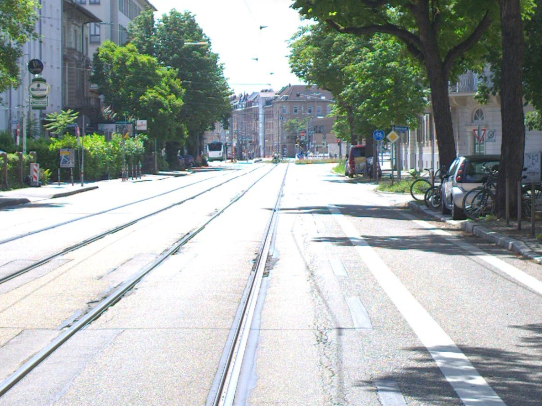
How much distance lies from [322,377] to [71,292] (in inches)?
255

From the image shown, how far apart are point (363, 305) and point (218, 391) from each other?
5.22 meters

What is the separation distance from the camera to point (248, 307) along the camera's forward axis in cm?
1490

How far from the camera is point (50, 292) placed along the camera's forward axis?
16.4 metres

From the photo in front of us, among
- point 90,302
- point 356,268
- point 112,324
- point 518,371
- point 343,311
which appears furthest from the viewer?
point 356,268

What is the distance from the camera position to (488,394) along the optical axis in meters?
9.89

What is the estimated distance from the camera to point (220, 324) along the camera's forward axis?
13.5 meters

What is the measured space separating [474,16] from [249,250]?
26760mm

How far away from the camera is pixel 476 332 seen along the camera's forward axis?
1309cm

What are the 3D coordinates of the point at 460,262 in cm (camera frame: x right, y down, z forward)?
(249, 79, 2056)

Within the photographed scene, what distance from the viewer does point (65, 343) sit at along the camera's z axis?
12411 millimetres

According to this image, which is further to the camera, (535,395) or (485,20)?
(485,20)

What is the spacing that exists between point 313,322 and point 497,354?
241 centimetres

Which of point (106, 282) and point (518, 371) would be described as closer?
point (518, 371)

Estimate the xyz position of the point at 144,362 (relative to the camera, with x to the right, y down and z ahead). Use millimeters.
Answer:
(-900, 1129, 11139)

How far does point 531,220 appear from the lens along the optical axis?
96.0 feet

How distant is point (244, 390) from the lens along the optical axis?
33.7ft

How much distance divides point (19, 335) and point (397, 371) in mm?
3561

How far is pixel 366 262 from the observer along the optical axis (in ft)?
66.7

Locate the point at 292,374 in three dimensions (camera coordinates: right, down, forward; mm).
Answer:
(143, 1156, 10620)

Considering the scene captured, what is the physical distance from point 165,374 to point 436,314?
13.9ft

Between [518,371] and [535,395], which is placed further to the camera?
[518,371]

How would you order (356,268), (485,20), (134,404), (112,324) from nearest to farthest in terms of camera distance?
1. (134,404)
2. (112,324)
3. (356,268)
4. (485,20)
